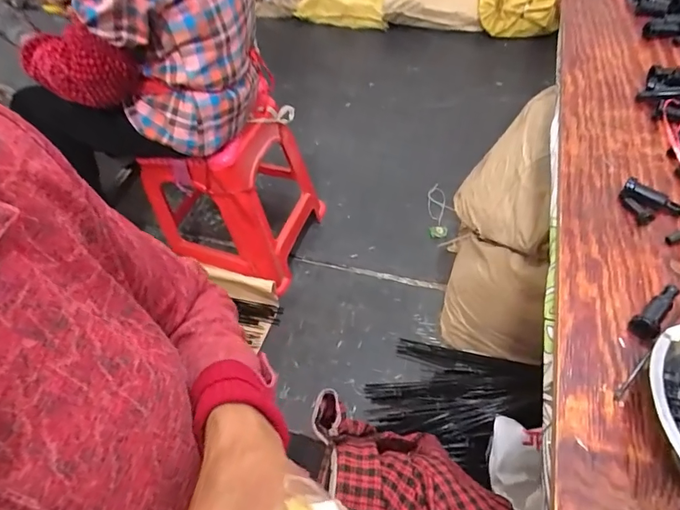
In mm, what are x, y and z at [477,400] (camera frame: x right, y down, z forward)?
(333, 351, 1059)

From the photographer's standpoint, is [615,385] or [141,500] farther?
[615,385]

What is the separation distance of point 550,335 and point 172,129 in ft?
2.643

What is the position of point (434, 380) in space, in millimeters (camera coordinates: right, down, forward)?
(250, 332, 1160)

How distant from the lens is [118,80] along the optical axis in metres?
0.845

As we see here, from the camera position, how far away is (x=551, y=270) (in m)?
0.509

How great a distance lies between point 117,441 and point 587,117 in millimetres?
677

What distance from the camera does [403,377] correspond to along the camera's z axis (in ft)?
3.965

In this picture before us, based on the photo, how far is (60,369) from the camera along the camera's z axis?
0.193 m

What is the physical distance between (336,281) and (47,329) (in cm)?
124.0

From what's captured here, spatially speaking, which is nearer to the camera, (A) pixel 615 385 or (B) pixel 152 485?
(B) pixel 152 485

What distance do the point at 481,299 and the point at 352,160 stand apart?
0.964 meters

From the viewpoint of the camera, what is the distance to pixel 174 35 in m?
0.808

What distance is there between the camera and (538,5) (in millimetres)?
2251

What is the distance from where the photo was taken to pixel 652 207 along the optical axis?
0.497 metres

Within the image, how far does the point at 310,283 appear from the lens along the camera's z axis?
144.0cm

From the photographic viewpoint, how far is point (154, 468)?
0.220 m

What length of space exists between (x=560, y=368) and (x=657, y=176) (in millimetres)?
306

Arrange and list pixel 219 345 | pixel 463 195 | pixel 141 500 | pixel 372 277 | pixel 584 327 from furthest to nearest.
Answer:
pixel 372 277 > pixel 463 195 > pixel 584 327 > pixel 219 345 > pixel 141 500

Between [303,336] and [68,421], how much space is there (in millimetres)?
1159

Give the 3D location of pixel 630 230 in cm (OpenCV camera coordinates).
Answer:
(33.0, -2.8, 49.1)

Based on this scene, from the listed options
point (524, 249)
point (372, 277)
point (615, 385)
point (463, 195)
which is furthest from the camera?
point (372, 277)
